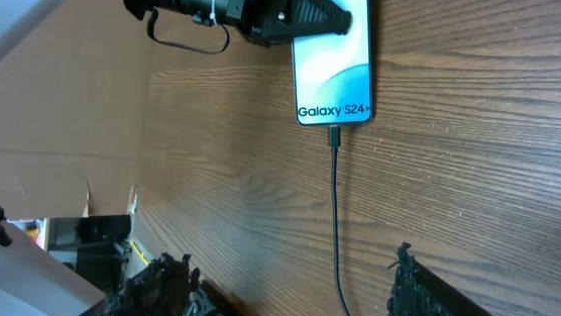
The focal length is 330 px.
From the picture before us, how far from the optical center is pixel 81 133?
2.529 ft

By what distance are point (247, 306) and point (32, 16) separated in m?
0.42

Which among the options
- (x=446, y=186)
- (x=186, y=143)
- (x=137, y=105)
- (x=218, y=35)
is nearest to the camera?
(x=446, y=186)

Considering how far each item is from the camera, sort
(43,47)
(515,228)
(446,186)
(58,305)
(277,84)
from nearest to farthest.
(515,228) < (446,186) < (58,305) < (277,84) < (43,47)

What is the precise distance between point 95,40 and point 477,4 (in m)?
0.79

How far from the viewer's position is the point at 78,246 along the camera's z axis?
3.00 m

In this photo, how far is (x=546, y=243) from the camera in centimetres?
21.6

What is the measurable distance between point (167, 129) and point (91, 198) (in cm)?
26.7

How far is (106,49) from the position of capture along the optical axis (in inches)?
30.65

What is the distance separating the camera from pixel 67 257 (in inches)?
116.20

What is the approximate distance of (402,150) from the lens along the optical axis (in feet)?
0.99

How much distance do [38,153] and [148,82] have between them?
293 millimetres

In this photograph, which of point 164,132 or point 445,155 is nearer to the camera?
point 445,155

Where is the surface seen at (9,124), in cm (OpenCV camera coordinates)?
(-55.5, -6.9, 68.8)

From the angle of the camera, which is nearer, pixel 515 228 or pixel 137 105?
pixel 515 228

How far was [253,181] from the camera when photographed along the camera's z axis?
1.576ft

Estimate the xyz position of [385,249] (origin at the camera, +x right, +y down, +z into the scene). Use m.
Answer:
(0.101, 0.088, 0.310)

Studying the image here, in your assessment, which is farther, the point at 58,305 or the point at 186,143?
the point at 186,143

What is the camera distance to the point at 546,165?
21.8 centimetres

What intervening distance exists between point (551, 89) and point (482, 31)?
69 mm

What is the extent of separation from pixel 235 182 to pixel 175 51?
1.257ft

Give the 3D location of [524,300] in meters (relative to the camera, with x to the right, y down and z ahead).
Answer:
(0.173, 0.101, 0.224)

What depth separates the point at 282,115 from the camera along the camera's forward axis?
1.431ft
